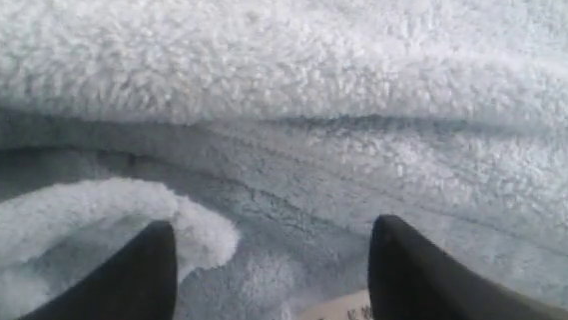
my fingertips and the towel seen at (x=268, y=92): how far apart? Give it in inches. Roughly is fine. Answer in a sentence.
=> Measured from the fingertips, the towel is 2 inches away.
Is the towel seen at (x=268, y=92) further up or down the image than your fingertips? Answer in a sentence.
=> In the image, the towel seen at (x=268, y=92) appears further up.
